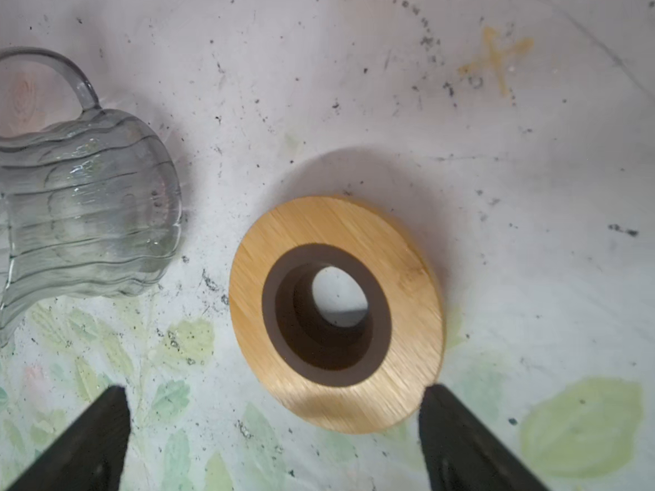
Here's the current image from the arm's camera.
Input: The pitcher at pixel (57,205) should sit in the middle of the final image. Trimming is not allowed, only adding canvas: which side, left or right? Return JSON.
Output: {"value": "left"}
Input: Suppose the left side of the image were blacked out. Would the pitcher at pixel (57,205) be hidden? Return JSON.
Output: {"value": "yes"}
